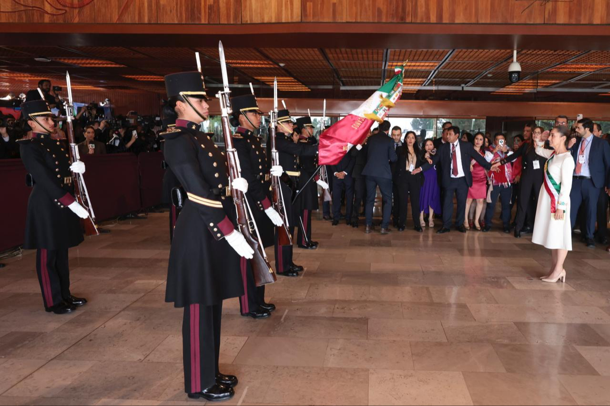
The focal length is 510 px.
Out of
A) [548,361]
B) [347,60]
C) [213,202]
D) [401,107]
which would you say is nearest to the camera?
[213,202]

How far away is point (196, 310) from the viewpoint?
2.75 m

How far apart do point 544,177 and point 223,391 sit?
13.0ft

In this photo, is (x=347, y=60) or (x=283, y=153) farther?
(x=347, y=60)

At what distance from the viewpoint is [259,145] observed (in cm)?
425

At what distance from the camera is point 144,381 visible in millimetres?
3086

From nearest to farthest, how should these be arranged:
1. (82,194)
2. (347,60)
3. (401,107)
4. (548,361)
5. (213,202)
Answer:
(213,202) < (548,361) < (82,194) < (347,60) < (401,107)

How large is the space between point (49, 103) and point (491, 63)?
24.1 feet

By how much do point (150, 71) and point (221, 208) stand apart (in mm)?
9258

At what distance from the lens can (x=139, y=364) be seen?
3318mm

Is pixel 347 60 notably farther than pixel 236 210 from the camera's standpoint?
Yes

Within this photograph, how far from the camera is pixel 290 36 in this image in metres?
6.72

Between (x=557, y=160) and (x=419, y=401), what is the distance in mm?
3270

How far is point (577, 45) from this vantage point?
6906 mm

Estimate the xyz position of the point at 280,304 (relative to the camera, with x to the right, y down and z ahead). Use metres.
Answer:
(-0.21, 0.89, 4.50)

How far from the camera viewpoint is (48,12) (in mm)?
6688

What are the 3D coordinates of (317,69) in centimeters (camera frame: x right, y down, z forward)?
(24, -266, 1020)

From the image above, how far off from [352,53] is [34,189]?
5.72 meters

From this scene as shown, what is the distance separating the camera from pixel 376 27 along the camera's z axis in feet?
21.1

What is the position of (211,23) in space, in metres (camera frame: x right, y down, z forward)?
(-1.20, -2.32, 6.61)

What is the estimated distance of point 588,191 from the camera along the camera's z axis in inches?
271

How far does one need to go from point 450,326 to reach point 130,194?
7056mm

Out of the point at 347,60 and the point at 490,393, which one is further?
the point at 347,60
